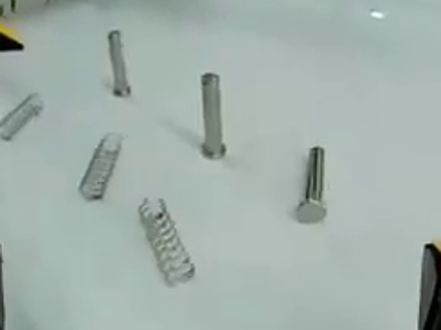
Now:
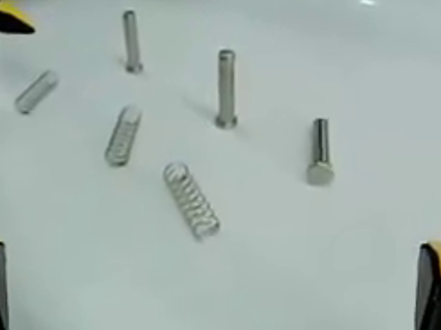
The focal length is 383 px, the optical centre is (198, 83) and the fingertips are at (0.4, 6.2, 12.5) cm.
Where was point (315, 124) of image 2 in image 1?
[310, 153]
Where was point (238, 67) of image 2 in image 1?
[231, 89]
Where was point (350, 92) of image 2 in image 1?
[352, 111]
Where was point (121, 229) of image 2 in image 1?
[95, 266]
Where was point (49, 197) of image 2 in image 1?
[25, 227]
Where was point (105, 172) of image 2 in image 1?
[80, 206]
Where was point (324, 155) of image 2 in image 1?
[317, 191]
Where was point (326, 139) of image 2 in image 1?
[321, 172]
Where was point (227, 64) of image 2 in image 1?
[211, 88]
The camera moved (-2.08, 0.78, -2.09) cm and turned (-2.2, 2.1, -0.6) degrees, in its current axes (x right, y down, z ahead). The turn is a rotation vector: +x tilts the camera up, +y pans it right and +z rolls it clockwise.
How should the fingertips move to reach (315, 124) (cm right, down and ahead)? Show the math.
Match in image 1: (310, 153)
Lens distortion: small
Corrected for the turn = (310, 153) rotated by (2.2, -2.1, 0.6) degrees = (294, 138)
Disparity in x = 294 − 315 = -21 px
Pixels from centre = 294 − 198 = 96 px
Depth = (focal length × move right − pixels from centre × move ahead) / disparity = (383 × (-2.08) − 96 × (-2.09)) / (-21) = (-796.64 − (-200.64)) / (-21) = -596 / (-21) = 28.4 cm
Right of the camera ≈ 9.0 cm
Down from the camera ≈ 3.1 cm
From the fingertips = (right, down, depth) − fingertips = (9.0, 3.1, 28.4) − (0.4, 6.2, 12.5) = (8.6, -3.1, 15.9) cm
Between the fingers? no
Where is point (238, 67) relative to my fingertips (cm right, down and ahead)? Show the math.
Match in image 1: (231, 89)
Lens distortion: small
Corrected for the turn = (231, 89) rotated by (2.2, -2.1, 0.6) degrees = (217, 75)
Disparity in x = 217 − 238 = -21 px
Pixels from centre = 217 − 198 = 19 px
Depth = (focal length × move right − pixels from centre × move ahead) / disparity = (383 × (-2.08) − 19 × (-2.09)) / (-21) = (-796.64 − (-39.71)) / (-21) = -756.93 / (-21) = 36.0 cm
Right of the camera = (x − centre x) × depth / focal length = (238 − 198) × 36.0 / 383 = 3.8 cm
Down from the camera = (y − centre y) × depth / focal length = (67 − 83) × 36.0 / 383 = -1.5 cm
From the fingertips = (right, down, depth) − fingertips = (3.8, -1.5, 36.0) − (0.4, 6.2, 12.5) = (3.4, -7.7, 23.5) cm
Between the fingers? no
